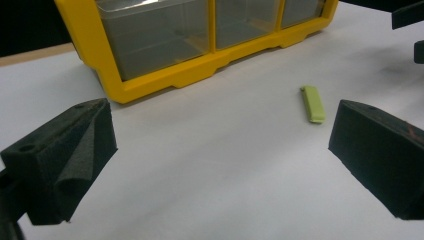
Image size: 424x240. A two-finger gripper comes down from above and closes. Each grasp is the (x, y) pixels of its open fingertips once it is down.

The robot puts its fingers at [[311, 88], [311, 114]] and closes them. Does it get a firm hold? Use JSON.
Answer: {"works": false, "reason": "finger_hits_object"}

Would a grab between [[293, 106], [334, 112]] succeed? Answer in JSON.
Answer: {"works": true}

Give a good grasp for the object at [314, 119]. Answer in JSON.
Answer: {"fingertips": [[295, 102], [329, 105]]}

